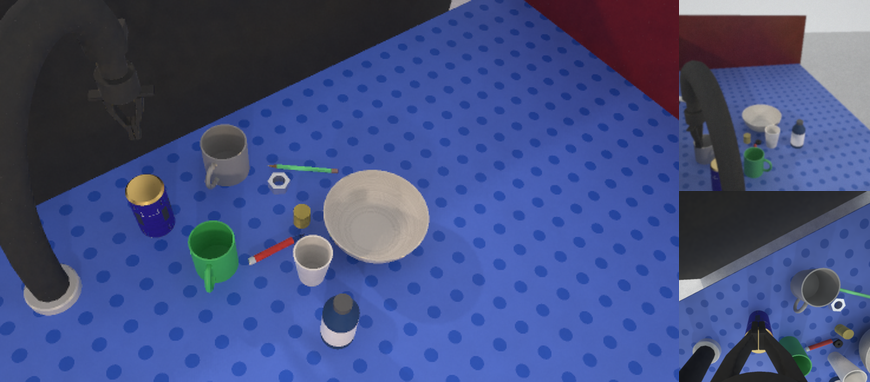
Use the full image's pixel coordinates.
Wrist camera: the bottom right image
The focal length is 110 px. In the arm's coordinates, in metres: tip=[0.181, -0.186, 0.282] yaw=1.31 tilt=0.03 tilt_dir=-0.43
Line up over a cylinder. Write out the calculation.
Cylinder: pixel (844, 331)
Where the gripper would land: (758, 299)
Offset right in the image ≈ 0.258 m
Offset up in the image ≈ -0.091 m
Image right, in the arm's axes = (cos(yaw), sin(yaw)) = (cos(1.31), sin(1.31)) = (0.258, 0.966)
Image up, in the arm's axes = (-sin(yaw), cos(yaw)) = (-0.966, 0.258)
Move = offset right × image right + offset up × image up = 0.258 × (0.258, 0.966) + (-0.091) × (-0.966, 0.258) = (0.154, 0.226) m
Goal = tip + move = (0.181, -0.186) + (0.154, 0.226) = (0.335, 0.040) m
Length of the move = √(0.154² + 0.226²) = 0.273 m
Lined up already (within 0.02 m)? 0.273 ≥ 0.02, so no
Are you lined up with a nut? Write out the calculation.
Nut: pixel (838, 306)
Where the gripper would land: (758, 299)
Offset right in the image ≈ 0.248 m
Offset up in the image ≈ -0.020 m
Image right, in the arm's axes = (cos(yaw), sin(yaw)) = (cos(1.31), sin(1.31)) = (0.258, 0.966)
Image up, in the arm's axes = (-sin(yaw), cos(yaw)) = (-0.966, 0.258)
Move = offset right × image right + offset up × image up = 0.248 × (0.258, 0.966) + (-0.020) × (-0.966, 0.258) = (0.083, 0.234) m
Goal = tip + move = (0.181, -0.186) + (0.083, 0.234) = (0.264, 0.048) m
Length of the move = √(0.083² + 0.234²) = 0.248 m
Lined up (within 0.02 m)? 0.248 ≥ 0.02, so no
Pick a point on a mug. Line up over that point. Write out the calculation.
Mug: pixel (797, 350)
Where the gripper would land: (758, 299)
Offset right in the image ≈ 0.107 m
Offset up in the image ≈ -0.128 m
Image right, in the arm's axes = (cos(yaw), sin(yaw)) = (cos(1.31), sin(1.31)) = (0.258, 0.966)
Image up, in the arm's axes = (-sin(yaw), cos(yaw)) = (-0.966, 0.258)
Move = offset right × image right + offset up × image up = 0.107 × (0.258, 0.966) + (-0.128) × (-0.966, 0.258) = (0.151, 0.070) m
Goal = tip + move = (0.181, -0.186) + (0.151, 0.070) = (0.332, -0.116) m
Length of the move = √(0.151² + 0.070²) = 0.166 m
Lined up already (within 0.02 m)? 0.166 ≥ 0.02, so no
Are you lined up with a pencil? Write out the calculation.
Pencil: pixel (855, 293)
Where the gripper would land: (758, 299)
Offset right in the image ≈ 0.293 m
Offset up in the image ≈ 0.021 m
Image right, in the arm's axes = (cos(yaw), sin(yaw)) = (cos(1.31), sin(1.31)) = (0.258, 0.966)
Image up, in the arm's axes = (-sin(yaw), cos(yaw)) = (-0.966, 0.258)
Move = offset right × image right + offset up × image up = 0.293 × (0.258, 0.966) + 0.021 × (-0.966, 0.258) = (0.055, 0.288) m
Goal = tip + move = (0.181, -0.186) + (0.055, 0.288) = (0.236, 0.102) m
Length of the move = √(0.055² + 0.288²) = 0.293 m
Lined up (within 0.02 m)? 0.293 ≥ 0.02, so no
